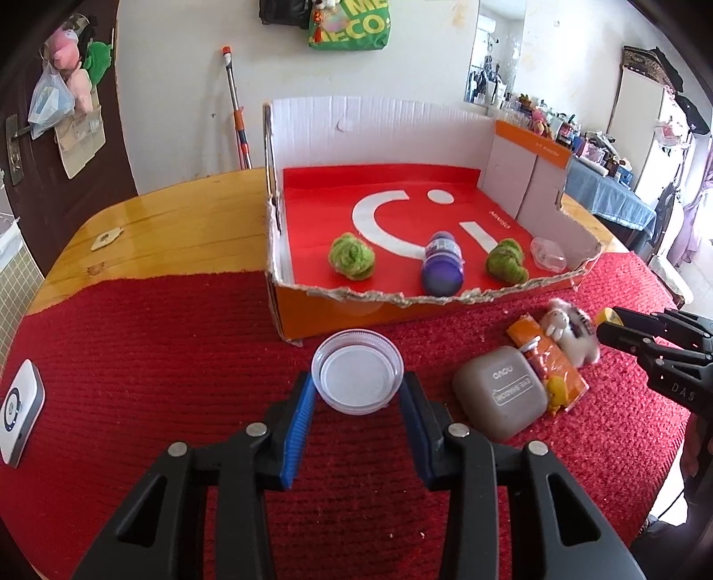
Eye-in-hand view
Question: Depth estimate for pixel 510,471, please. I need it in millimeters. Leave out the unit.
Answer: 61

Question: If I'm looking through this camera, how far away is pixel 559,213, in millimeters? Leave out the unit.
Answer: 211

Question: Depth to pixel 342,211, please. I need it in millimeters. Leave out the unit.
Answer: 248

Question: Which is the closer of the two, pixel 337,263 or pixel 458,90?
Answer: pixel 337,263

